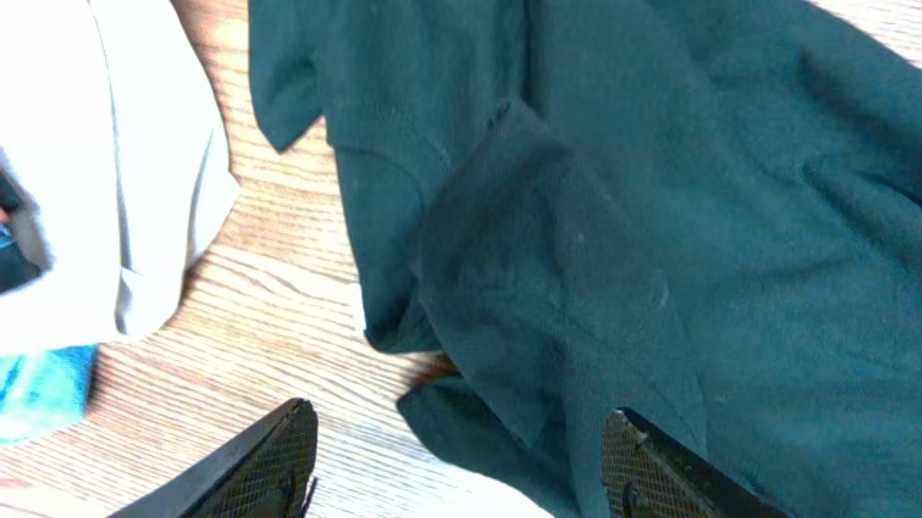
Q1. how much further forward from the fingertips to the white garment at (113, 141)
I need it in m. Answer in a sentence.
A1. In the pointing direction, the distance still to close between the jaws and the white garment at (113, 141) is 0.145 m.

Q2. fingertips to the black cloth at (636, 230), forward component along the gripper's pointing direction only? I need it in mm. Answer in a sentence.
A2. Only counting the approach direction, the black cloth at (636, 230) is forward of the fingertip plane by 138 mm.

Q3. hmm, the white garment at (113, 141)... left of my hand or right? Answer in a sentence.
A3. With the gripper as reference, the white garment at (113, 141) sits to the left.

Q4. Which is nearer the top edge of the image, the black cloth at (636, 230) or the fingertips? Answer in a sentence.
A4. The black cloth at (636, 230) is nearer the top of the image than the fingertips.

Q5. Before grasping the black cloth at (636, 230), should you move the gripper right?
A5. Yes

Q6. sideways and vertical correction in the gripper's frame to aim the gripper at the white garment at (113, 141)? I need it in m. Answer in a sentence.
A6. To line the gripper up with the white garment at (113, 141) in its own frame, it should move 0.160 m to the left and 0.027 m up.

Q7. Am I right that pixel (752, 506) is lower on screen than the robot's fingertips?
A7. Yes.

